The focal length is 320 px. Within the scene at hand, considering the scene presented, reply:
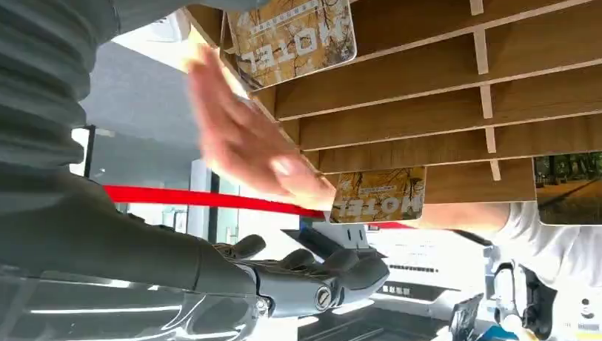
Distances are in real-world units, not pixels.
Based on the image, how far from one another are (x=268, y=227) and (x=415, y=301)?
5.109 m

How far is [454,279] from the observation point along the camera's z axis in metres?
6.764

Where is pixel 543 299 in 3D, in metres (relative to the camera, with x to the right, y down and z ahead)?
(1.220, 0.652, 1.589)

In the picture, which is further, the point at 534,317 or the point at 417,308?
the point at 417,308

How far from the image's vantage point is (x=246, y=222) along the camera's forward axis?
132.81 inches

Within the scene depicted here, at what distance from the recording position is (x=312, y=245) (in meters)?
1.317

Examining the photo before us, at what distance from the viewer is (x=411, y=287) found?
7.230 meters

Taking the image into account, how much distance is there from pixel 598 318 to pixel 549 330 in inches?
8.18

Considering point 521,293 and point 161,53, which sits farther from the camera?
point 521,293

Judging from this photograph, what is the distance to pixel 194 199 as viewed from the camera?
3.392 ft

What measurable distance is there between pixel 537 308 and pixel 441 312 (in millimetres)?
5935

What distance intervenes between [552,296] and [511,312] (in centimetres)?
20.1

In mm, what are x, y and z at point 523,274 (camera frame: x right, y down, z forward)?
(1179, 553, 1677)

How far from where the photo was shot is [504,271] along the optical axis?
1666mm

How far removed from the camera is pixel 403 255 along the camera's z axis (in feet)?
24.478

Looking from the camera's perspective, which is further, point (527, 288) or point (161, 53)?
point (527, 288)

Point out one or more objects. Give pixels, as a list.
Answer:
- card [378,194]

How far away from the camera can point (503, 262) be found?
5.511 feet
